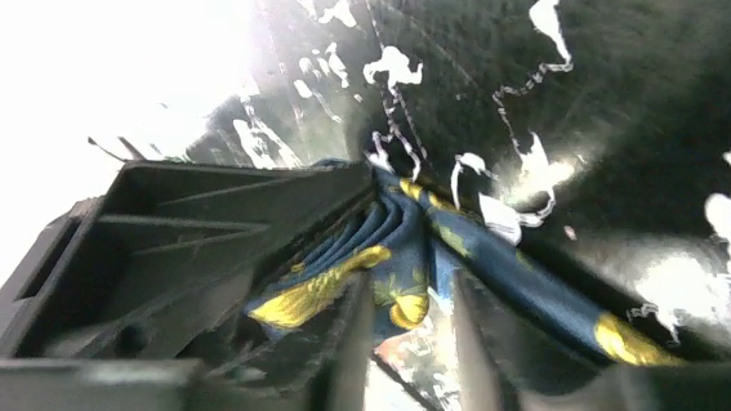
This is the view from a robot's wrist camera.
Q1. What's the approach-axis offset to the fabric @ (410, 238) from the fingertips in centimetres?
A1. 1.0 cm

